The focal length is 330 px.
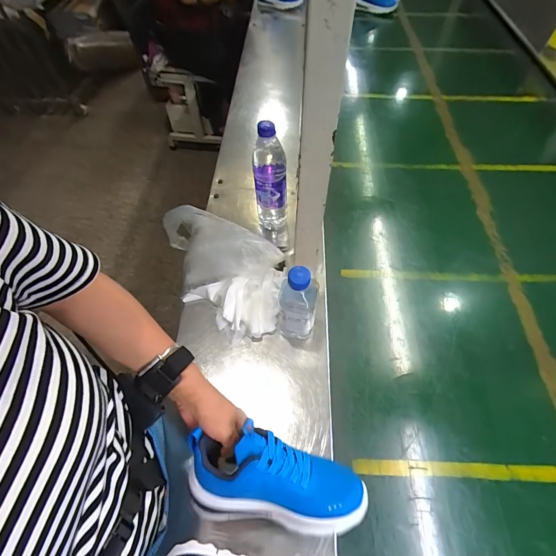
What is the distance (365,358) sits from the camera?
0.581 m

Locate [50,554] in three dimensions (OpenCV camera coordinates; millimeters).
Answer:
(-155, 189, 227)

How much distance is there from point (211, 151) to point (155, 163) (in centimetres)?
32.5

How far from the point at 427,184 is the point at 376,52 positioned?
58.1 cm

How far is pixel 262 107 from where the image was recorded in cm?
93.9

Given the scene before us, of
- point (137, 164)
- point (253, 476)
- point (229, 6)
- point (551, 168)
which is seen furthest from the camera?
point (137, 164)

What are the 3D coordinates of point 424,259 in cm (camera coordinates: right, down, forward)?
(31.2, -4.0, 70.6)

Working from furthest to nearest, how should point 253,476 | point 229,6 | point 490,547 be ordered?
point 229,6, point 490,547, point 253,476

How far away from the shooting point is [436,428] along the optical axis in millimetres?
519

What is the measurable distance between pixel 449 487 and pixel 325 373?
232 mm

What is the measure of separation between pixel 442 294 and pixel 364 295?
14.7 centimetres

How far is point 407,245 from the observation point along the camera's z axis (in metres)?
0.721

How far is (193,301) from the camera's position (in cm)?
61.5

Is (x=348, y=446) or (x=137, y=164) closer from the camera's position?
(x=348, y=446)

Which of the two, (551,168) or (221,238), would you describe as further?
(551,168)

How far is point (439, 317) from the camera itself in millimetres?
616

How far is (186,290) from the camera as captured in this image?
632 mm

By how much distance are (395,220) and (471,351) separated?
1.058 feet

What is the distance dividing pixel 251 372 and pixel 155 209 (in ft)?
4.122

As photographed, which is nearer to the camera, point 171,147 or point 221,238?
point 221,238

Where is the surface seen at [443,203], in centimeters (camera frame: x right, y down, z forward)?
(38.4, -17.3, 77.0)

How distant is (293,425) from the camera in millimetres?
516

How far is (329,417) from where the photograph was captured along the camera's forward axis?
519mm
